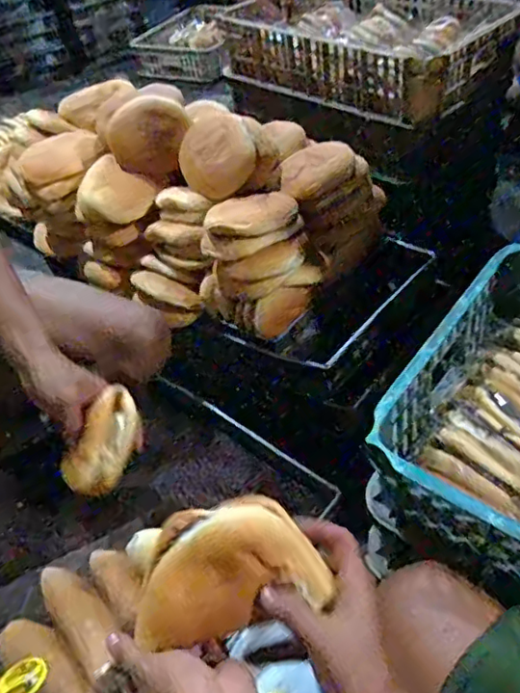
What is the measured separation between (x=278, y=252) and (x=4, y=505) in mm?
522

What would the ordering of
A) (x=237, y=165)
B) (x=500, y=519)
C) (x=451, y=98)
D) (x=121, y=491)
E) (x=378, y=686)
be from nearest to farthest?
(x=378, y=686), (x=500, y=519), (x=121, y=491), (x=237, y=165), (x=451, y=98)

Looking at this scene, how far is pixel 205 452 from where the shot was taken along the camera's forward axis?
30.68 inches

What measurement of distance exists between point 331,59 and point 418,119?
224mm

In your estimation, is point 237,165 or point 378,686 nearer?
point 378,686

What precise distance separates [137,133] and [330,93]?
0.44 meters

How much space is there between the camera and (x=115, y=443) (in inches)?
26.47

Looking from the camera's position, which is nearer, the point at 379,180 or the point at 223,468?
the point at 223,468

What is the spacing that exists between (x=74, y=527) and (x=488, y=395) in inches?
21.04

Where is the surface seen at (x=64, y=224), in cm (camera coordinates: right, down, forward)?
(-37.3, -23.4, 111.5)

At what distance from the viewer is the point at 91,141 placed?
1103mm

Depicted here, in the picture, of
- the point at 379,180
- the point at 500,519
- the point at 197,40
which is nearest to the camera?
the point at 500,519

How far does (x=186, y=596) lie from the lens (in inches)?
17.86

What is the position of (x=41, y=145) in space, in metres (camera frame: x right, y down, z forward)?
(-0.419, -0.388, 1.117)

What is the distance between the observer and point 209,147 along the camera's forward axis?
0.94 metres

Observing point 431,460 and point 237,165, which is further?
point 237,165

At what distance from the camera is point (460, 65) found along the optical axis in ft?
3.70

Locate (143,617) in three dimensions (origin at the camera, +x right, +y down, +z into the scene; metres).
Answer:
(-0.088, 0.204, 0.463)

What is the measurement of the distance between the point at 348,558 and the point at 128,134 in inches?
33.75

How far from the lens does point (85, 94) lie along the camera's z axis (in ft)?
4.17

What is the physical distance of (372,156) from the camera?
1259mm

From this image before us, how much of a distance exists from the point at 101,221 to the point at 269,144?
1.044 ft

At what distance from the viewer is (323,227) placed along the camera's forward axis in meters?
0.95
